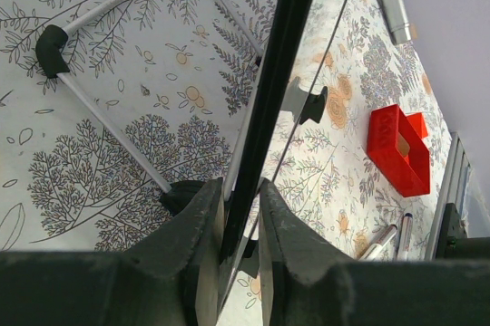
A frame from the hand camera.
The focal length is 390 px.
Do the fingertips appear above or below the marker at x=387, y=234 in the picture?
above
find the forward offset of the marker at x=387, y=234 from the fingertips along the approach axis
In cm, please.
10.6
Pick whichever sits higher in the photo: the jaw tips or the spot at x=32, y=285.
the jaw tips
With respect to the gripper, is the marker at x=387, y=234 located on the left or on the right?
right
